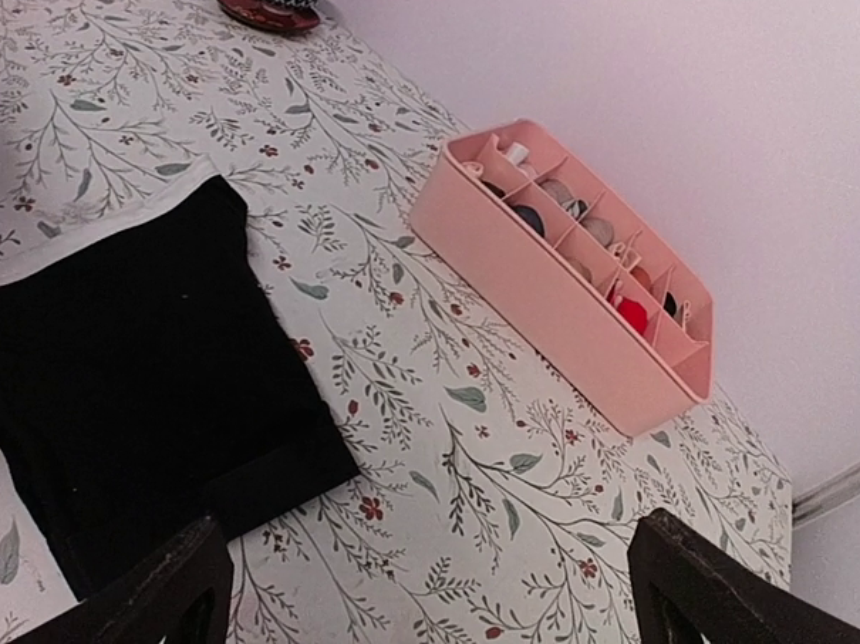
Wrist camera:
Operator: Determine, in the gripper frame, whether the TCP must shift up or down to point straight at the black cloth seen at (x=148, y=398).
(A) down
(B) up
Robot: (A)
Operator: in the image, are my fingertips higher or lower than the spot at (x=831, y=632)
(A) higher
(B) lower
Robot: (A)
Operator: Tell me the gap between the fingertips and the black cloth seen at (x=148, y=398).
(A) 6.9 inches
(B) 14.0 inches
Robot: (A)
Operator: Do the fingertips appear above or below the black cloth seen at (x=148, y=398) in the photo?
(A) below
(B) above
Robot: (A)
